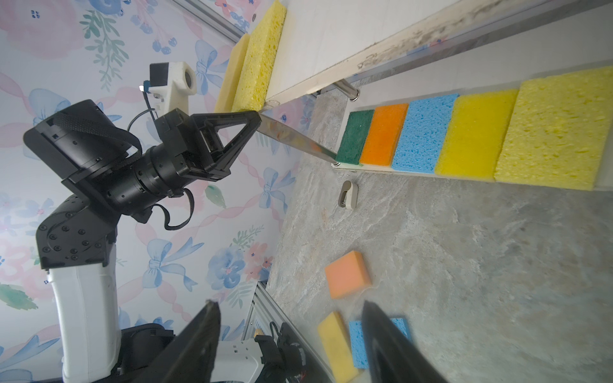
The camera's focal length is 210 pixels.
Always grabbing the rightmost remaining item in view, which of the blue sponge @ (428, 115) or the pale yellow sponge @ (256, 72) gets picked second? The pale yellow sponge
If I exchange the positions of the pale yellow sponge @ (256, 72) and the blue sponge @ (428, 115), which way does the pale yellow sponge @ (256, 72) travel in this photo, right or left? Right
